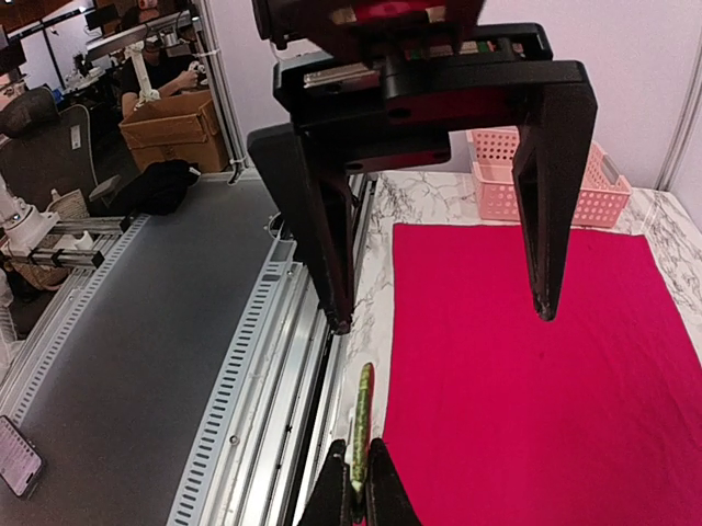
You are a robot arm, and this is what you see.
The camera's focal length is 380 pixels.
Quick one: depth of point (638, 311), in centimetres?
44.1 cm
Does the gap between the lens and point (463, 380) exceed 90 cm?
no
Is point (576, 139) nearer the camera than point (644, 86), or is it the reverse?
point (576, 139)
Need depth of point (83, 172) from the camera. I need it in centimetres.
118.4 cm
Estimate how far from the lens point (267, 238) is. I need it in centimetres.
65.6 cm
